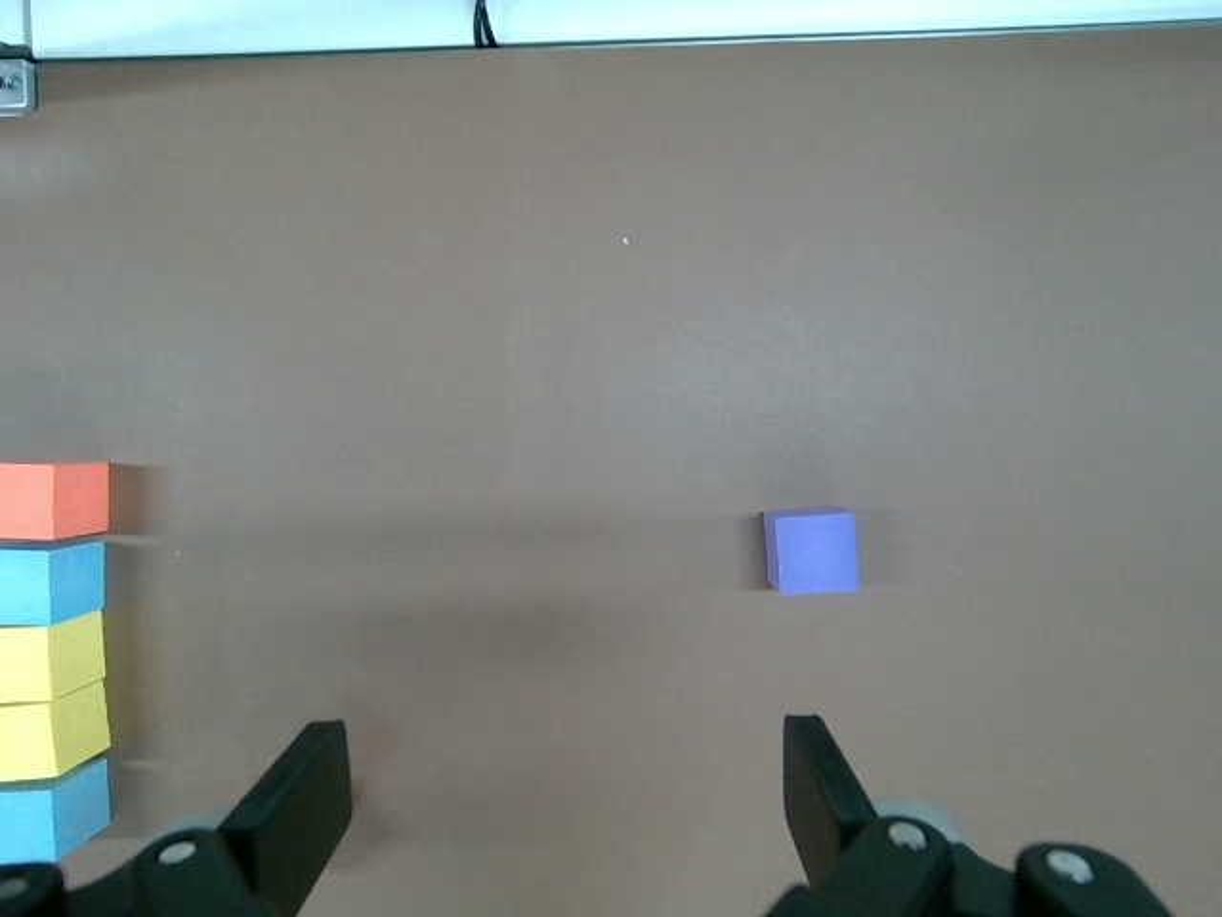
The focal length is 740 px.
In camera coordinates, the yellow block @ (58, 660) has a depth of 59.5 cm.
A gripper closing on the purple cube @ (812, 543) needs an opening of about 6.4 cm.
